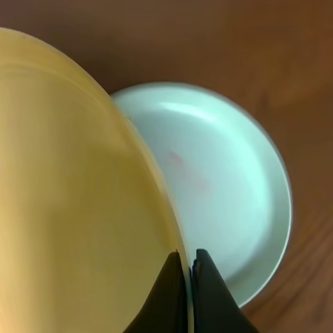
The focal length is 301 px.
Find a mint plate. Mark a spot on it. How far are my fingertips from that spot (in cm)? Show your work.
Where the fingertips would meet: pixel (179, 275), depth ≈ 9.5 cm
Mint plate: pixel (229, 185), depth ≈ 26.2 cm
Forward = object depth - fingertip depth = 26.2 - 9.5 = 16.7 cm
Right of the fingertips ≈ 4.3 cm
Down from the fingertips ≈ -1.7 cm
Total distance = √(forward² + right² + down²) = √(16.7² + 4.3² + (-1.7)²) = 17.3 cm
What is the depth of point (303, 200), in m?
0.27
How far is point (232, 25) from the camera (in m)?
0.33
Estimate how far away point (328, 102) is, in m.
0.32
